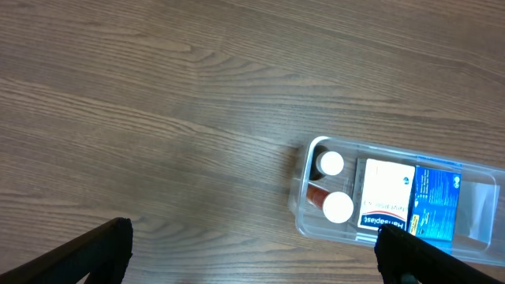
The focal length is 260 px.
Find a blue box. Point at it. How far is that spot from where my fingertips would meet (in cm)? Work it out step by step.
Where the fingertips would meet: at (251, 233), depth ~ 9.5 cm
Blue box: at (437, 182), depth ~ 40.5 cm
Ahead = object depth - fingertip depth = 40.5 - 9.5 = 31.0 cm
Right of the fingertips ~ 29.4 cm
Down from the fingertips ~ 3.0 cm
Total distance = sqrt(ahead**2 + right**2 + down**2) = sqrt(31.0**2 + 29.4**2 + 3.0**2) = 42.8 cm
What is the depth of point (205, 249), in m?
0.40
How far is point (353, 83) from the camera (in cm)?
44.6
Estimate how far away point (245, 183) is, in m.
0.42
